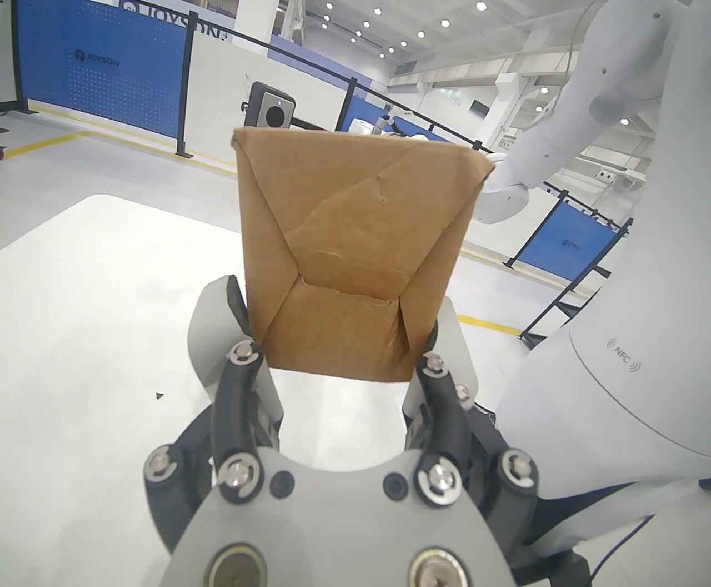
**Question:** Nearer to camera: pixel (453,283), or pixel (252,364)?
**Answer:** Pixel (252,364)

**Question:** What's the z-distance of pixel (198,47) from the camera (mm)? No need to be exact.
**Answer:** Approximately 2103mm

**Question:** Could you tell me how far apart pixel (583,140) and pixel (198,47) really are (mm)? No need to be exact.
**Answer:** Approximately 3020mm

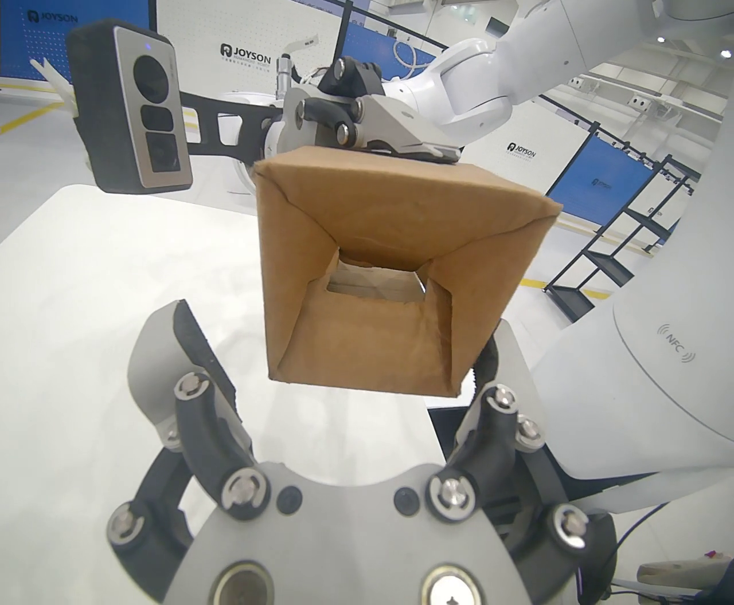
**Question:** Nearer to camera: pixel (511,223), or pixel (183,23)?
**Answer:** Pixel (511,223)

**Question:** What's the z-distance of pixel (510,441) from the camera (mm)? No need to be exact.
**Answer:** Approximately 69mm

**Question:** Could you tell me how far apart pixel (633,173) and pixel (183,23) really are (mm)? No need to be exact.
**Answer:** Approximately 5081mm

